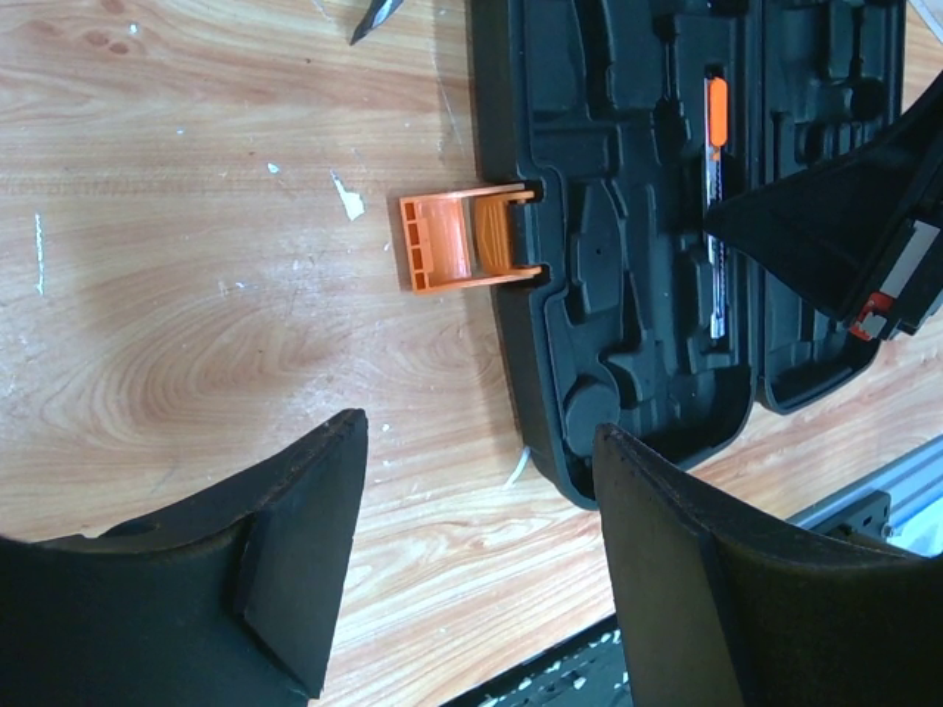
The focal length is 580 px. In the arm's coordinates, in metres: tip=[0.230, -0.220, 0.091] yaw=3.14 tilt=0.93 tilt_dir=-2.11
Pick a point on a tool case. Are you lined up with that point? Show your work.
Tool case: pixel (591, 109)
Going straight down, the gripper lands at: (357, 385)
Error right in the picture ≈ 0.094 m
Error up in the picture ≈ 0.113 m
Picture right, in the arm's axes = (cos(yaw), sin(yaw)) = (cos(3.14), sin(3.14)) = (-1.000, 0.002)
Picture up, in the arm's axes = (-sin(yaw), cos(yaw)) = (-0.002, -1.000)
Move = error right × picture right + error up × picture up = 0.094 × (-1.000, 0.002) + 0.113 × (-0.002, -1.000) = (-0.094, -0.113) m
Target = tip + move = (0.230, -0.220) + (-0.094, -0.113) = (0.136, -0.333) m
Distance to move = √((-0.094)² + (-0.113)²) = 0.147 m
Lined up (within 0.02 m)? 0.147 ≥ 0.02, so no
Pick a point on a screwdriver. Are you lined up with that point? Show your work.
Screwdriver: pixel (715, 87)
Going straight down, the gripper lands at: (357, 385)
Error right in the picture ≈ 0.158 m
Error up in the picture ≈ 0.132 m
Picture right, in the arm's axes = (cos(yaw), sin(yaw)) = (cos(3.14), sin(3.14)) = (-1.000, 0.002)
Picture up, in the arm's axes = (-sin(yaw), cos(yaw)) = (-0.002, -1.000)
Move = error right × picture right + error up × picture up = 0.158 × (-1.000, 0.002) + 0.132 × (-0.002, -1.000) = (-0.158, -0.132) m
Target = tip + move = (0.230, -0.220) + (-0.158, -0.132) = (0.072, -0.352) m
Distance to move = √((-0.158)² + (-0.132)²) = 0.206 m
Lined up (within 0.02 m)? 0.206 ≥ 0.02, so no
